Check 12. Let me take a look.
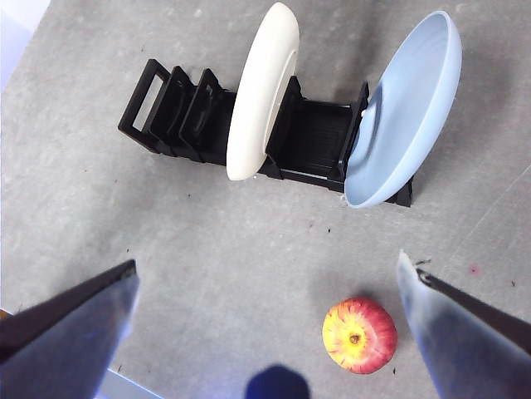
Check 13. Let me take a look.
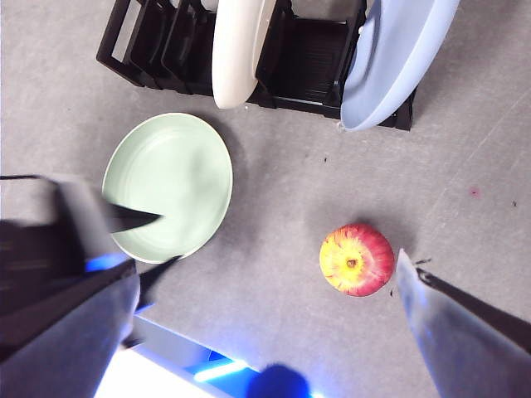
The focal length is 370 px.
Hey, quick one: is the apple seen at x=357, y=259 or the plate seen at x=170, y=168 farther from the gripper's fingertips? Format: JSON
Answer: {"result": "plate"}
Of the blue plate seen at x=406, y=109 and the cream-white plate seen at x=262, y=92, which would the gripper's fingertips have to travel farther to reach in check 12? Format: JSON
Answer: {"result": "blue plate"}
